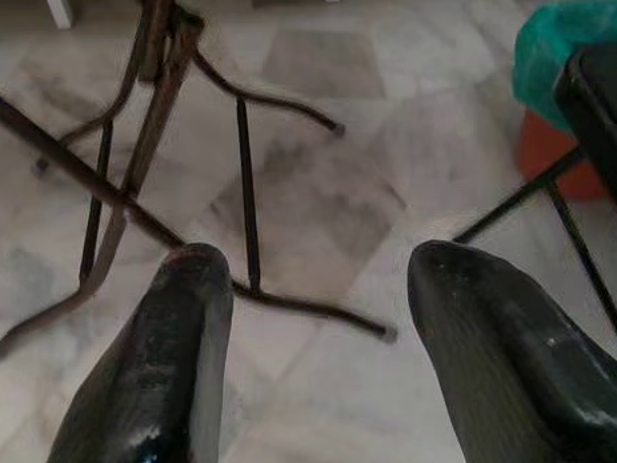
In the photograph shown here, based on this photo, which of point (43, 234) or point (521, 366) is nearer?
point (521, 366)

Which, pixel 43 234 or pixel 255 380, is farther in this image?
pixel 43 234

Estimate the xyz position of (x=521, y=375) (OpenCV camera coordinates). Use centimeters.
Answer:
(2.5, 1.7, 6.5)

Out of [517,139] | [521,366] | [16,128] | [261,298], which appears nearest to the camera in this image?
[521,366]

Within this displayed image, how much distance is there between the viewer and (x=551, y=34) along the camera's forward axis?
892mm

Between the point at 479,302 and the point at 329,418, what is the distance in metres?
0.75

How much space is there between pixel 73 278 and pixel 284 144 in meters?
0.48

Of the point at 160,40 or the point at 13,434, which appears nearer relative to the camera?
the point at 160,40

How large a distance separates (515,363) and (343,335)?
2.620ft

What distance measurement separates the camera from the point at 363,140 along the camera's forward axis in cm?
110.0

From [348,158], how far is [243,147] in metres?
0.25

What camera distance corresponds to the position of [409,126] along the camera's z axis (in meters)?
1.12

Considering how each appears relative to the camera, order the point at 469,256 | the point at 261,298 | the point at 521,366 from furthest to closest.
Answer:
the point at 261,298, the point at 469,256, the point at 521,366

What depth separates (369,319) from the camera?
2.715 feet

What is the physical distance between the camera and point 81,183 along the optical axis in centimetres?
55.5

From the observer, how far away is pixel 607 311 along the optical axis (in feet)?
2.24

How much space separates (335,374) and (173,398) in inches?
30.89

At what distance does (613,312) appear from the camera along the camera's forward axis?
67.9 centimetres

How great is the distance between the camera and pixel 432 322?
93 millimetres

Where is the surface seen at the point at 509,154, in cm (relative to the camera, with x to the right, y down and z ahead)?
(38.5, -14.9, 106.8)

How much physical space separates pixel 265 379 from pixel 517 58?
692 mm

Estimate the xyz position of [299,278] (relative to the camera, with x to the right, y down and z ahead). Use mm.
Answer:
(-17, 78, 908)

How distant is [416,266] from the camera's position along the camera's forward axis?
0.333 ft
